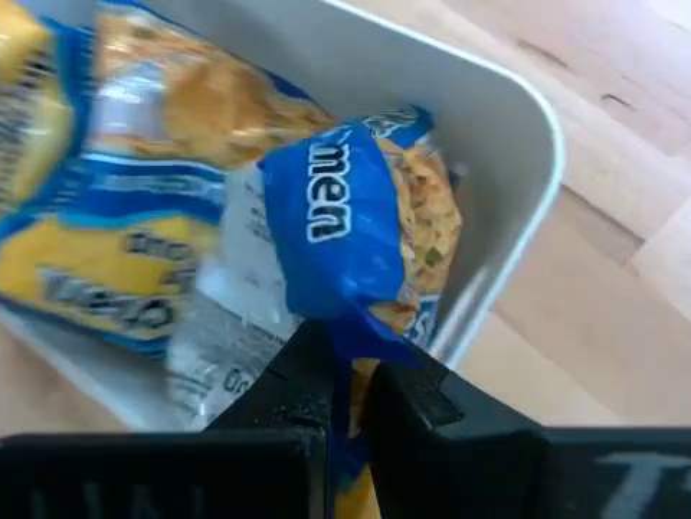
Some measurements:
When you look at this photo, can you tell me which of the two, the spot at pixel (120, 64) or the blue Maruchan noodle packet at (353, 229), is positioned farther away from the camera that took it? Answer in a sentence.

Between the spot at pixel (120, 64) and the blue Maruchan noodle packet at (353, 229), the object deeper in the scene is the spot at pixel (120, 64).

Which object, the spot at pixel (531, 417) or the spot at pixel (111, 303), has more distance to the camera? Answer in a sentence.

For the spot at pixel (531, 417) versus the spot at pixel (111, 303), the deeper object is the spot at pixel (531, 417).

Need to know the nearer one: the spot at pixel (120, 189) or the spot at pixel (563, 173). Answer in a sentence.

Weighing the spot at pixel (120, 189) against the spot at pixel (563, 173) for camera distance, the nearer is the spot at pixel (120, 189).

Compute the depth of the spot at pixel (356, 227) in camera coordinates. In cm, please. Answer in a sentence.

The camera depth at the spot at pixel (356, 227) is 8.3 cm.

